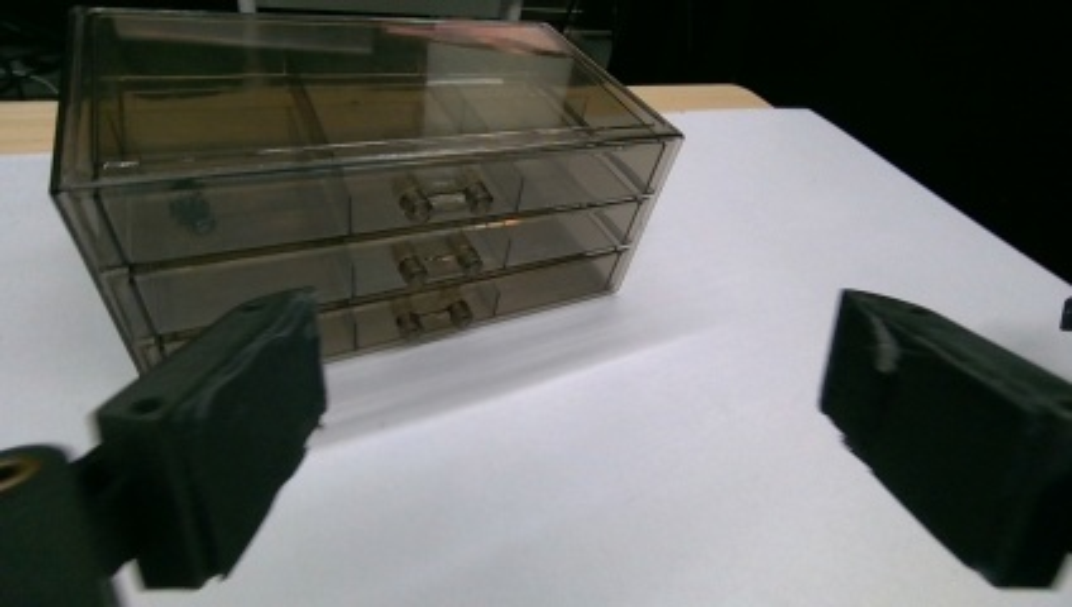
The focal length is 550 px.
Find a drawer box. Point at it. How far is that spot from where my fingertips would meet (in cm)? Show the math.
Where the fingertips would meet: at (585, 335), depth ≈ 11.2 cm
Drawer box: at (367, 190), depth ≈ 19.8 cm
Ahead = object depth - fingertip depth = 19.8 - 11.2 = 8.6 cm
Right of the fingertips ≈ -7.1 cm
Down from the fingertips ≈ -4.7 cm
Total distance = sqrt(ahead^2 + right^2 + down^2) = sqrt(8.6^2 + (-7.1)^2 + (-4.7)^2) = 12.1 cm
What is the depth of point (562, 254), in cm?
27.4
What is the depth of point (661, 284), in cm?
33.4
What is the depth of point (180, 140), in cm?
26.7
